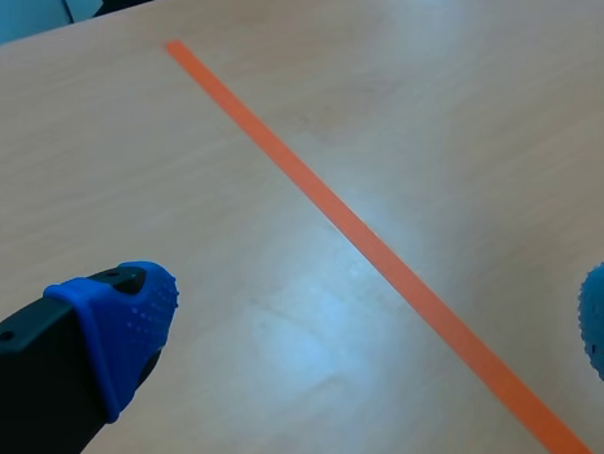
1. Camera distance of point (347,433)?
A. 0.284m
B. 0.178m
A
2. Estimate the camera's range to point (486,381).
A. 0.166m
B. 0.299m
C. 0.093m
B
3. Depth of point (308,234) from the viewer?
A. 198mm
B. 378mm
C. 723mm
B
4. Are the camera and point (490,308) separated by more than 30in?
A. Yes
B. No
B
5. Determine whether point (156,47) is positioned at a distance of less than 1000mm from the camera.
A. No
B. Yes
B
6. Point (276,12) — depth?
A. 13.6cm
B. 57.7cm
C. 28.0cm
B
